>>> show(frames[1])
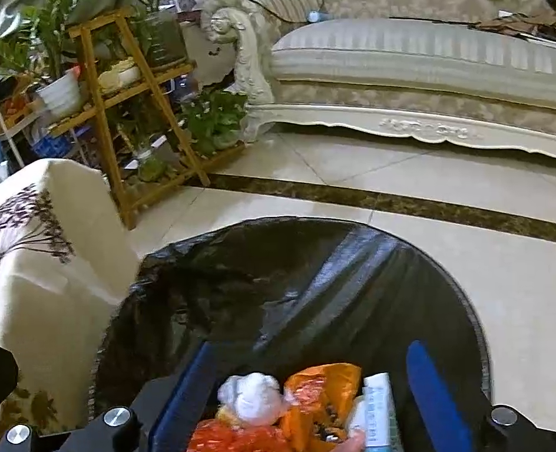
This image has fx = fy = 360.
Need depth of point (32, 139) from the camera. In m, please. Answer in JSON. {"result_m": 1.181}
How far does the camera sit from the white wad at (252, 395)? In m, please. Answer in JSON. {"result_m": 0.249}
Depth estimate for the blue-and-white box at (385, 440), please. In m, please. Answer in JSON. {"result_m": 0.206}
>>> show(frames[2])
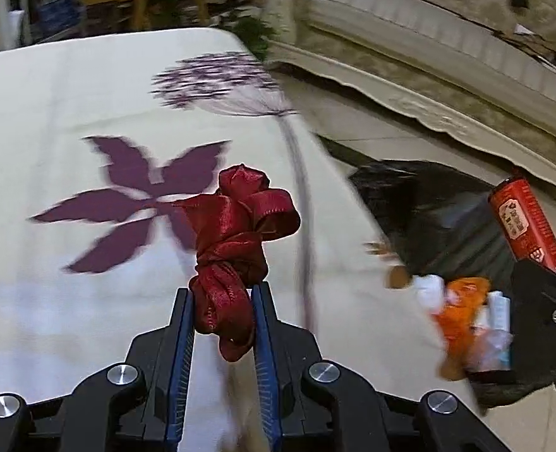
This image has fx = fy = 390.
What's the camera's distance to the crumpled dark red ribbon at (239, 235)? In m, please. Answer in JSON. {"result_m": 0.120}
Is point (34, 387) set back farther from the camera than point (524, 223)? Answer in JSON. {"result": false}
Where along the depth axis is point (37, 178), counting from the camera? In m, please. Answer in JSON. {"result_m": 0.206}
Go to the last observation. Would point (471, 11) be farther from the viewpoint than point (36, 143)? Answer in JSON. {"result": true}
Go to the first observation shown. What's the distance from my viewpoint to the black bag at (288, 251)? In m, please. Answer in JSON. {"result_m": 0.313}
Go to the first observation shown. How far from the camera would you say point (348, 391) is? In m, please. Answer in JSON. {"result_m": 0.245}
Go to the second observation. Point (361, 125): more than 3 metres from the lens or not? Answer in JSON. {"result": false}
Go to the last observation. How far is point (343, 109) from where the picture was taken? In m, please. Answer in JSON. {"result_m": 1.559}
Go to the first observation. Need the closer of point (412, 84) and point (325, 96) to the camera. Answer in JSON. {"result": "point (412, 84)"}
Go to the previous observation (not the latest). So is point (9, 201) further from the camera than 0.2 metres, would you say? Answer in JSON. {"result": true}
